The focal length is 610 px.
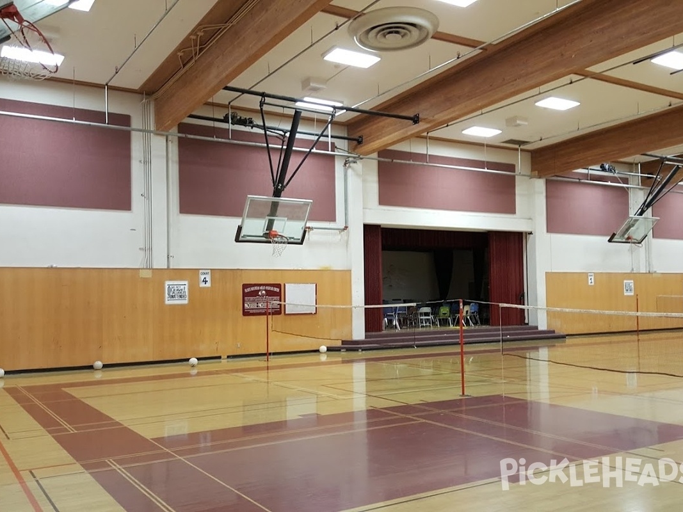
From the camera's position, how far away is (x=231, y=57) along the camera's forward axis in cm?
1217

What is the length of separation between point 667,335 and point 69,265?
19996mm

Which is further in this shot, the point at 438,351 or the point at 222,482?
the point at 438,351

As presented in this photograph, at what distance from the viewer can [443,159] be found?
2084 cm

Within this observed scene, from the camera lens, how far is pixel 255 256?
1723cm

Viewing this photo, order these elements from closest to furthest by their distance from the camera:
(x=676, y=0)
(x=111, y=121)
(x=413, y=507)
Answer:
(x=413, y=507) < (x=676, y=0) < (x=111, y=121)

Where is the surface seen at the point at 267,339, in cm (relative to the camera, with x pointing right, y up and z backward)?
(-185, -210, -1547)

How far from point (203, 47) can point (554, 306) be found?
1563 cm

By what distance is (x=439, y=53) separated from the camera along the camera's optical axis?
13.7m

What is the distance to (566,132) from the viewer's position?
20.1 meters

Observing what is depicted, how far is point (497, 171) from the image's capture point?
70.3 ft

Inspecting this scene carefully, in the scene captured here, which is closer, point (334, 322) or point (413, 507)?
point (413, 507)

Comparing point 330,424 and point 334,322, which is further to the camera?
point 334,322

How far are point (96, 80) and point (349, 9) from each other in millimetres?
6903

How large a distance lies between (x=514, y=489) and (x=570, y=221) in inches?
790

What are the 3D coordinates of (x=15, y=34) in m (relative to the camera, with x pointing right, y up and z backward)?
(-3.68, 2.50, -6.96)

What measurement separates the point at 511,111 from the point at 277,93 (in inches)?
269

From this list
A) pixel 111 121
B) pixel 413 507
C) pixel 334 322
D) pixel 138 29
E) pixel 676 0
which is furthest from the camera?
pixel 334 322

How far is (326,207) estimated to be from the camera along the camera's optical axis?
1853cm

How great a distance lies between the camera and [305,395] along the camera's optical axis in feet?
33.6

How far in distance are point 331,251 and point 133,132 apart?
653 centimetres

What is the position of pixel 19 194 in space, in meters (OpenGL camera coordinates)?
(-7.39, 1.42, -14.14)

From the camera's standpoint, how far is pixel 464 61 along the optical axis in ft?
47.3
